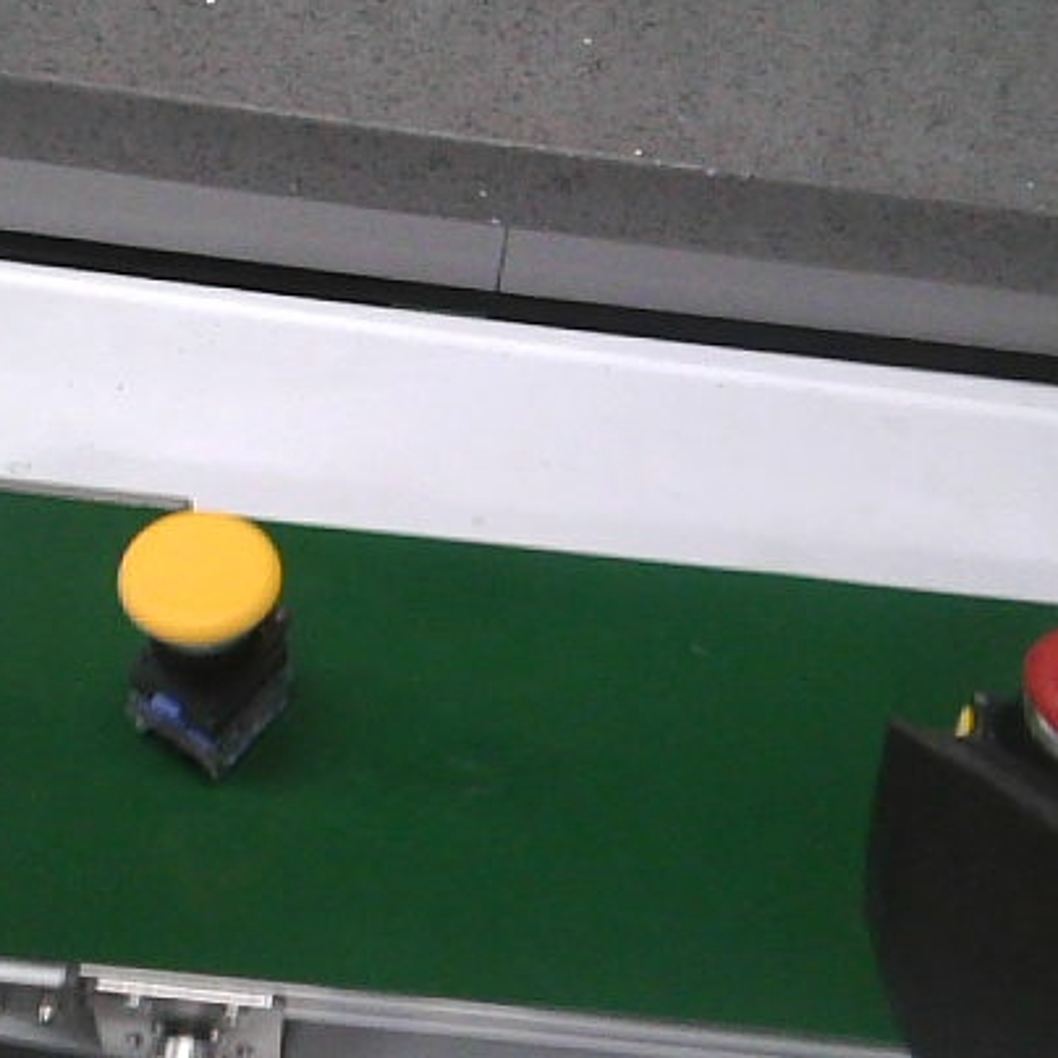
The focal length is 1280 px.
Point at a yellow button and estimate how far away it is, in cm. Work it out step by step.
Location: (200, 577)
Opposite edges: (119, 580), (281, 580)
Span in the image = 281 − 119 = 162 px
Real span ≈ 3.8 cm
Depth = focal length × real span ÷ span in the image = 1280 × 3.8 ÷ 162 = 30.0 cm
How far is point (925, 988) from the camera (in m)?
0.093
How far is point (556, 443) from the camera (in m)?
0.528
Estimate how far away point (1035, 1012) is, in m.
0.080
